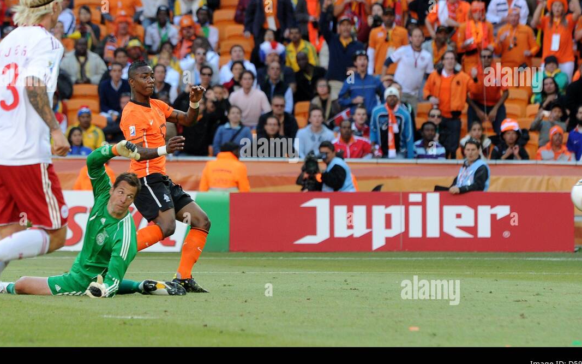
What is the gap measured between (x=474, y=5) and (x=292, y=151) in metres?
5.05

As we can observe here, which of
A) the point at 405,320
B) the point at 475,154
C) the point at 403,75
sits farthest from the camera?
the point at 403,75

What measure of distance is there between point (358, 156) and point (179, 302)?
9.68 m

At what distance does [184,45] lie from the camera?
20.5m

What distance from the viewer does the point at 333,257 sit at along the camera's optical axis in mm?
15165

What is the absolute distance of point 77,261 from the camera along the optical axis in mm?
8861

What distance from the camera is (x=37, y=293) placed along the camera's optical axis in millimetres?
8950

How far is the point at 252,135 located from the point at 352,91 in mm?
2238

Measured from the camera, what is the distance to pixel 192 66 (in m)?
20.0

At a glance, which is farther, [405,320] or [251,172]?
[251,172]

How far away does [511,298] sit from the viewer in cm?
914

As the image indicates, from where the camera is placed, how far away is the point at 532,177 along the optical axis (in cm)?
1730

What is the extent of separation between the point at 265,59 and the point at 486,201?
19.7 ft

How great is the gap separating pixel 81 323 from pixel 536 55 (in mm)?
15345

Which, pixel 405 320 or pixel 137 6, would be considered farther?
pixel 137 6

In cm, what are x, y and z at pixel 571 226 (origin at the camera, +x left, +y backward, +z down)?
(-430, -1622, 69)

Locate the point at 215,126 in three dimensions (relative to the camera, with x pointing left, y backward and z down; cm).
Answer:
(133, -1858, -99)

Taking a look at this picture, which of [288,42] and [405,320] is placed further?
[288,42]

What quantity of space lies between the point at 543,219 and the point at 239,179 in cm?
474

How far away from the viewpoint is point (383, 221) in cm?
1613

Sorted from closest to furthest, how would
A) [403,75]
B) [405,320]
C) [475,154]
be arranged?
[405,320], [475,154], [403,75]

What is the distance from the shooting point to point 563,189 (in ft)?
56.3

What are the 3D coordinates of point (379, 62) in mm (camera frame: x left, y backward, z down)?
(-1710, -20225, -2298)
